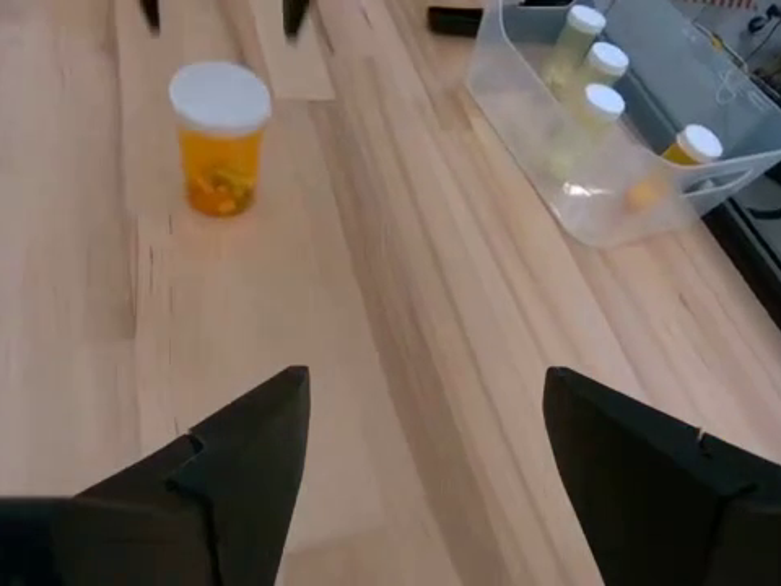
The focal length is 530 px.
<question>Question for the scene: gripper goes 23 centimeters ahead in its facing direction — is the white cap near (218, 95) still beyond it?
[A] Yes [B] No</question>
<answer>[B] No</answer>
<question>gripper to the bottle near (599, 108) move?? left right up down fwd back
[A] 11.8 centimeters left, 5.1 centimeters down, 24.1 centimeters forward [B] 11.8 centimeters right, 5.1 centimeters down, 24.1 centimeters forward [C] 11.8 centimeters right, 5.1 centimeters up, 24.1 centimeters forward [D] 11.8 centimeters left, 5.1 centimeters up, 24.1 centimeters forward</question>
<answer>[C] 11.8 centimeters right, 5.1 centimeters up, 24.1 centimeters forward</answer>
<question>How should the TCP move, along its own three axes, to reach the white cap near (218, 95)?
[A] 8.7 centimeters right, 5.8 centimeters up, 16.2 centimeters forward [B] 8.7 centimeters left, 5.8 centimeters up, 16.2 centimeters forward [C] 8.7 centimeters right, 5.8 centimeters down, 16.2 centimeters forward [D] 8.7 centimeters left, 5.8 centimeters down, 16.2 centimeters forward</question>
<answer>[B] 8.7 centimeters left, 5.8 centimeters up, 16.2 centimeters forward</answer>
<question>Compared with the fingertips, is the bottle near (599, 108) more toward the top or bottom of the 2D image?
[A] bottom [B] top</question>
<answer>[B] top</answer>
